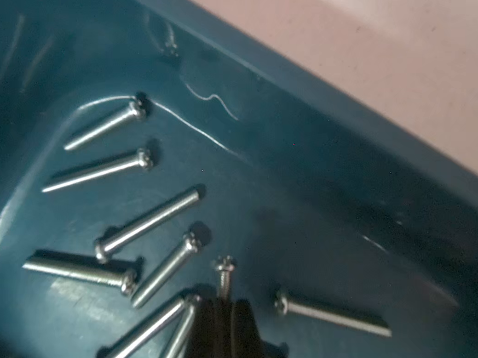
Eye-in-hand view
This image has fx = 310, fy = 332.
How far from the tips of my gripper is the screw @ 136,161?
[1] 9.9 cm
[2] 6.4 cm
[2]

